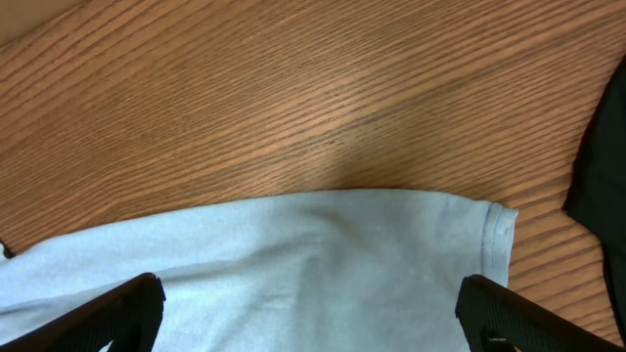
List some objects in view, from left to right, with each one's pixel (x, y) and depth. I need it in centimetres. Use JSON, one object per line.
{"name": "light blue cloth", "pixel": [371, 270], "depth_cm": 22.1}
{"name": "black cloth", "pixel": [597, 195], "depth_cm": 19.3}

